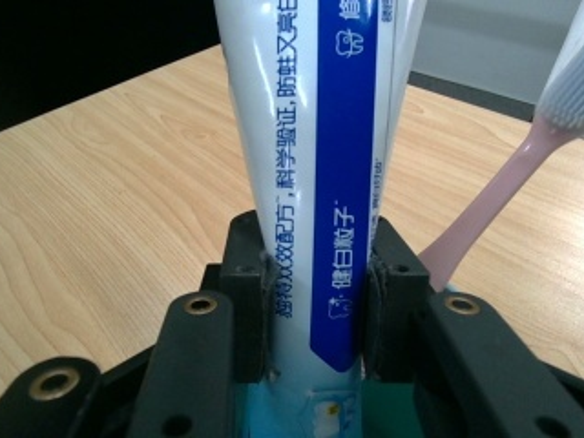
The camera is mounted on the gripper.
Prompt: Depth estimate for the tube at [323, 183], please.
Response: 2.9 inches

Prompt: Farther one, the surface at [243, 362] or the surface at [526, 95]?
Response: The surface at [526, 95]

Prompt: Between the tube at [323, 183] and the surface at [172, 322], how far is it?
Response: 1.4 inches

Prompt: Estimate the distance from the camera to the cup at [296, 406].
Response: 3.4 inches

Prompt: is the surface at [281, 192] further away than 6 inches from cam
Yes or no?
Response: No

